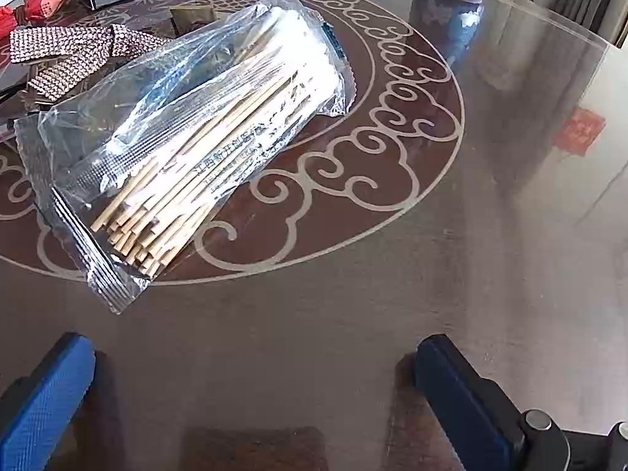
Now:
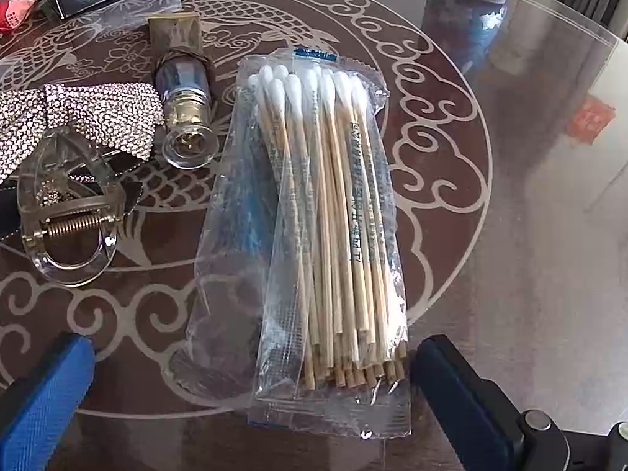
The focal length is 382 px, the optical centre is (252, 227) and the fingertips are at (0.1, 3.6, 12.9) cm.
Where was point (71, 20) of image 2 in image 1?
[100, 11]
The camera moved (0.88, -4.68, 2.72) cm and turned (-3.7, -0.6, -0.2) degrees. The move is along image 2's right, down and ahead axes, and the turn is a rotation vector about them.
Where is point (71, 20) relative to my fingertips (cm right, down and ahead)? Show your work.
Same point in image 1: (100, 11)
Lens distortion: too large to triangulate
Estimated depth ≈ 23.1 cm
Right of the camera ≈ -13.6 cm
Down from the camera ≈ -15.4 cm
From the fingertips = (right, down, depth) − fingertips = (-13.6, -15.4, 23.1) − (0.1, 3.6, 12.9) = (-13.7, -19.0, 10.2) cm
If I closed now, would that point be between the fingertips? no
